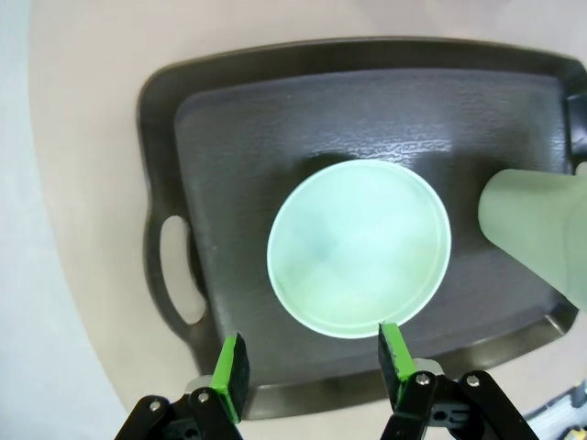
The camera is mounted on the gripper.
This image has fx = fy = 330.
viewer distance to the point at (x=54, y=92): 208 millimeters
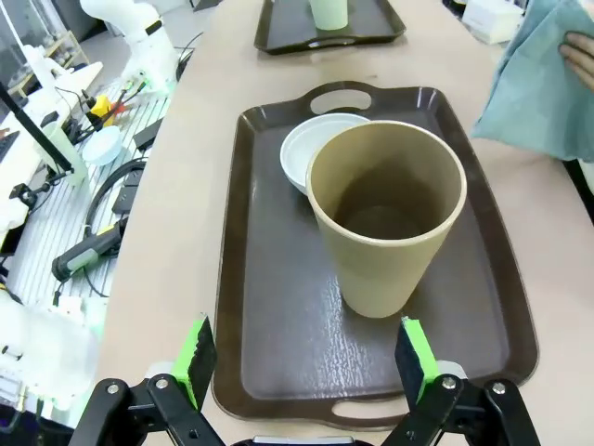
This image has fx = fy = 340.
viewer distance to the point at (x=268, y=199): 384 millimeters
